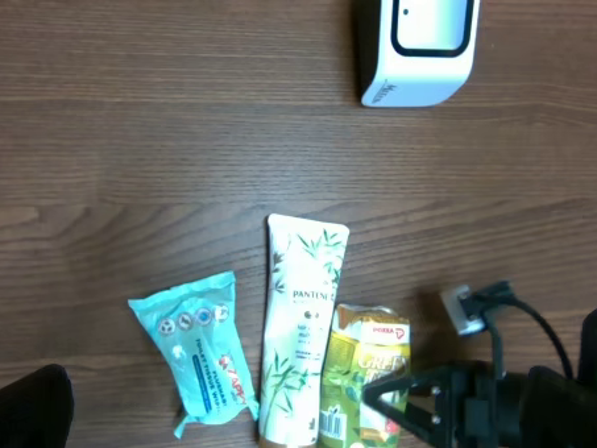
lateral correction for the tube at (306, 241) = right: 0.015 metres
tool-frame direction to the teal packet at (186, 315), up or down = down
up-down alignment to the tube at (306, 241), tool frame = down: 0.095 metres
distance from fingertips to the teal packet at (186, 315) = 0.261 metres
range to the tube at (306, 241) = 0.374 metres
